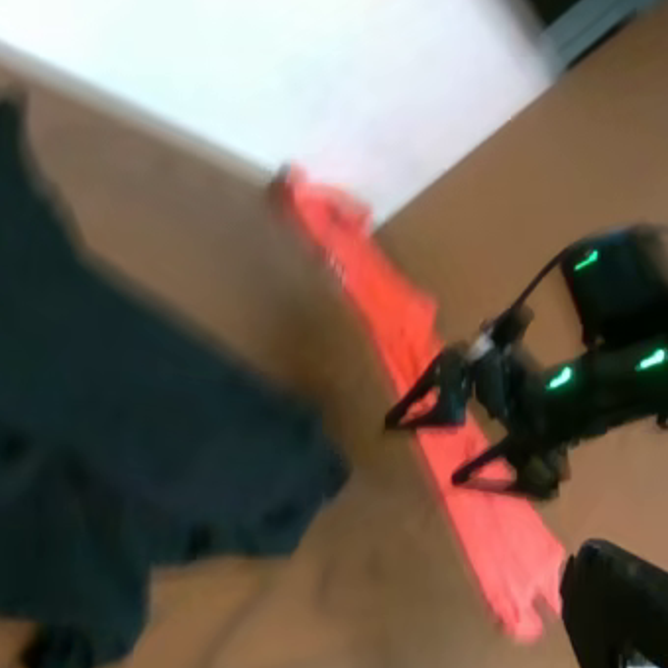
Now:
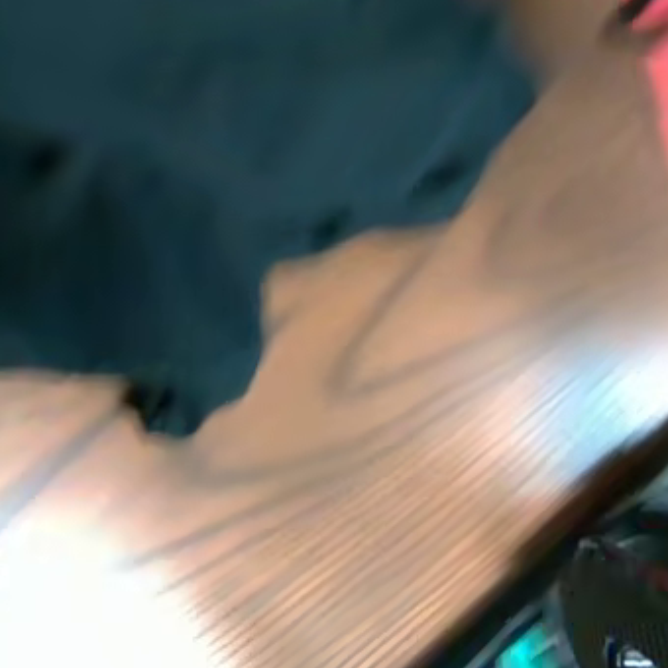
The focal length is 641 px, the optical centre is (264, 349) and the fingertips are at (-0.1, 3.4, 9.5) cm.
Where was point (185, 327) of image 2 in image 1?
[92, 589]
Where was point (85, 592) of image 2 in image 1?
out of view
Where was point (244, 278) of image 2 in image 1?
[137, 563]
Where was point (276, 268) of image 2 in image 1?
[157, 572]
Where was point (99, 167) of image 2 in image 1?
[46, 462]
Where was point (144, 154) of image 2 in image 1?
[77, 460]
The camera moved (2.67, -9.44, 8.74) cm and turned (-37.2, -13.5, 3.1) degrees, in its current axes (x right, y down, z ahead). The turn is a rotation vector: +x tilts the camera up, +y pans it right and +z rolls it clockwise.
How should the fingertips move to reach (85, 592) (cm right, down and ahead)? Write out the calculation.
Same point in image 1: out of view, so can't triangulate
Depth ≈ 26.3 cm
Right of the camera = (x - centre x) * depth / focal length = (85 - 264) * 26.3 / 641 = -7.3 cm
Down from the camera = (y - centre y) * depth / focal length = (592 - 349) * 26.3 / 641 = 10.0 cm
From the fingertips = (right, down, depth) - fingertips = (-7.3, 10.0, 26.3) - (-0.1, 3.4, 9.5) = (-7.2, 6.6, 16.8) cm
Is that point where the fingertips would close? no
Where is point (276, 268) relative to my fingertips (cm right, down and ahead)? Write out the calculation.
Same point in image 1: (157, 572)
Lens distortion: small
Corrected for the turn = (157, 572) rotated by (37.2, 13.5, -3.1) degrees = (315, 140)
Disparity in y = 140 - 268 = -128 px
Pixels from centre = 140 - 349 = -209 px
Depth = (focal length * move down - pixels from centre * move ahead) / disparity = (641 * (-9.44) - (-209) * 8.74) / (-128) = (-6051.04 - (-1826.66)) / (-128) = -4224.38 / (-128) = 33.0 cm
Right of the camera = (x - centre x) * depth / focal length = (276 - 264) * 33.0 / 641 = 0.6 cm
Down from the camera = (y - centre y) * depth / focal length = (268 - 349) * 33.0 / 641 = -4.2 cm
From the fingertips = (right, down, depth) - fingertips = (0.6, -4.2, 33.0) - (-0.1, 3.4, 9.5) = (0.7, -7.6, 23.5) cm
Is that point where the fingertips would close? no
